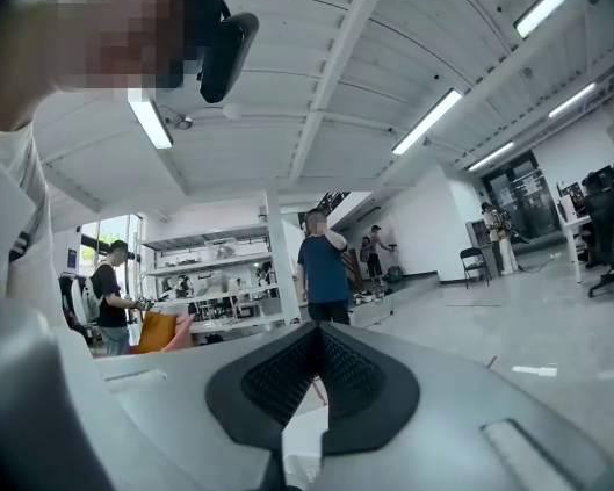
**Question:** Work out how much farther the spot at (250,154) lies from the camera than the spot at (267,132) does. (in meters)
**Answer:** About 0.37 metres

**Question:** Could you tell me how far apart the spot at (267,132) and the spot at (228,323) really are in meters?
**Answer:** About 2.63 metres

**Question:** What is the distance between the spot at (318,298) and the spot at (185,132), measured point to point in meters?
**Answer:** About 2.56 metres

**Question:** Calculate the distance from the spot at (378,301) to the spot at (250,154). (in meters)
**Answer:** About 3.39 metres

